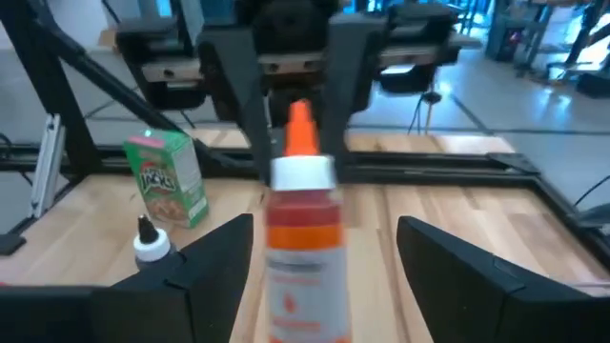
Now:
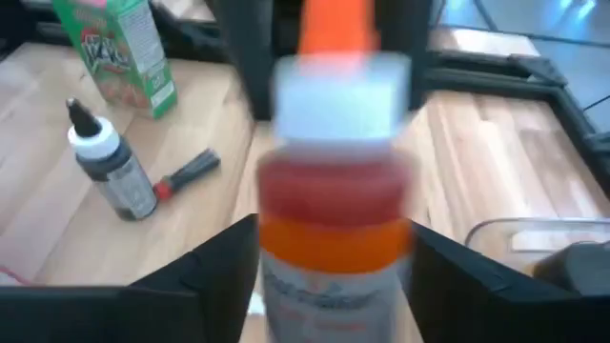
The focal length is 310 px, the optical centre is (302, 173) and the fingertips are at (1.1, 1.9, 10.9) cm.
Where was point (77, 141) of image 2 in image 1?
[140, 246]
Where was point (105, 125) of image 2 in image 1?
[161, 233]
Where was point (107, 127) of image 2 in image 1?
[162, 234]
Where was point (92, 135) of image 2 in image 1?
[152, 241]
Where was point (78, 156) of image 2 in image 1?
[137, 259]
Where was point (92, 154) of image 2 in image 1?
[150, 256]
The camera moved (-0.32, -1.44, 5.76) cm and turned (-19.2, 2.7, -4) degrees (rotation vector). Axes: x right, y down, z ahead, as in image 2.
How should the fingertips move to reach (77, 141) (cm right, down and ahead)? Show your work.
Same point in image 1: (140, 246)
Lens distortion: small
With the camera's turn undone = (140, 246) rotated by (19.2, -2.7, 4) degrees = (122, 129)
Disparity in x = 122 - 77 = 45 px
Pixels from centre = 122 - 302 = -180 px
Depth = (focal length * move right - pixels from centre * move ahead) / disparity = (310 * (-0.32) - (-180) * 5.76) / 45 = (-99.2 - (-1036.8)) / 45 = 937.6 / 45 = 20.8 cm
Right of the camera ~ -15.3 cm
Down from the camera ~ -2.2 cm
Offset = (right, down, depth) - fingertips = (-15.3, -2.2, 20.8) - (1.1, 1.9, 10.9) = (-16.4, -4.1, 9.9) cm
Would closing now pinch that exact spot? no
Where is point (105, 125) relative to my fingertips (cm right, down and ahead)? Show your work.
Same point in image 1: (161, 233)
Lens distortion: small
With the camera's turn undone = (161, 233) rotated by (19.2, -2.7, 4) degrees = (143, 118)
Disparity in x = 143 - 105 = 38 px
Pixels from centre = 143 - 302 = -159 px
Depth = (focal length * move right - pixels from centre * move ahead) / disparity = (310 * (-0.32) - (-159) * 5.76) / 38 = (-99.2 - (-915.84)) / 38 = 816.64 / 38 = 21.5 cm
Right of the camera ~ -13.8 cm
Down from the camera ~ -3.4 cm
Offset = (right, down, depth) - fingertips = (-13.8, -3.4, 21.5) - (1.1, 1.9, 10.9) = (-14.9, -5.3, 10.6) cm
Would closing now pinch that exact spot? no
